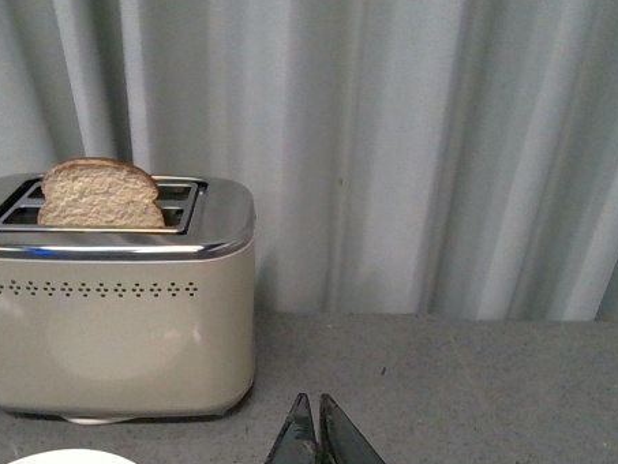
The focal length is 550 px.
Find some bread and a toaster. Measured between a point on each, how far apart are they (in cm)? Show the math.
Bread: at (92, 191), depth ≈ 43.3 cm
Toaster: at (94, 326), depth ≈ 42.6 cm
Offset in the image plane ≈ 10.7 cm
Depth offset = 43.3 − 42.6 = 0.7 cm
Straight-line distance = √(offset in the image plane² + depth offset²) = √(10.7² + 0.7²) = 10.7 cm
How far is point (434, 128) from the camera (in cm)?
54.1
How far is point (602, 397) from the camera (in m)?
0.526
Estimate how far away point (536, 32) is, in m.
0.507
